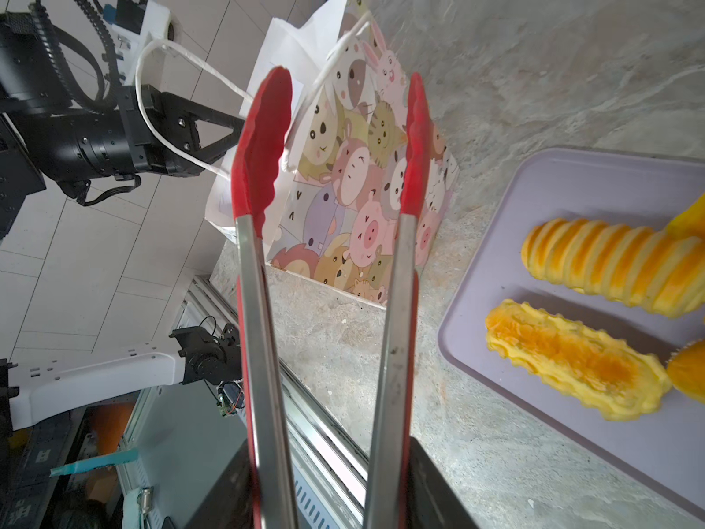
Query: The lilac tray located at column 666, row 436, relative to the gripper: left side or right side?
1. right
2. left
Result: 1
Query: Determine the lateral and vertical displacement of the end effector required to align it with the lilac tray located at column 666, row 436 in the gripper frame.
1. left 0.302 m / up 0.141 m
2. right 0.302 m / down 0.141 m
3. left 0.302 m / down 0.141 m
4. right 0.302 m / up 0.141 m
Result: 2
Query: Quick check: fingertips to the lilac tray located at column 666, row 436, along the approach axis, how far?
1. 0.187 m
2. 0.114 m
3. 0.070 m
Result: 2
